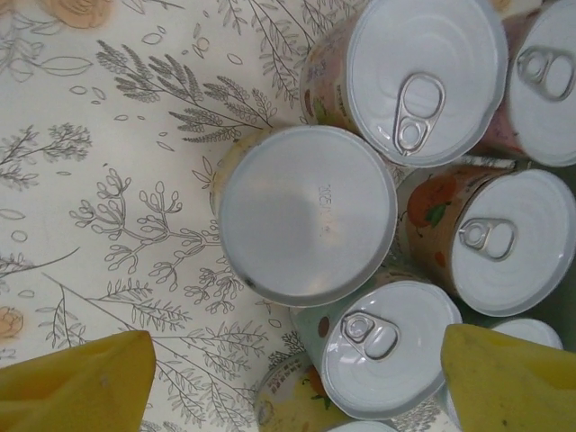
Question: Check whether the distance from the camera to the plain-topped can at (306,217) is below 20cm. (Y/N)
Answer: Y

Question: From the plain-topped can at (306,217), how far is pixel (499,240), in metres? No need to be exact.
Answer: I get 0.10m.

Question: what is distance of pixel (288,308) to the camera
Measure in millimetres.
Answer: Around 215mm.

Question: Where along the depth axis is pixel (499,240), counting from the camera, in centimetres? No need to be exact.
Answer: Roughly 17cm from the viewpoint.

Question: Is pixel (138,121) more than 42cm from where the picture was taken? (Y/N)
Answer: N

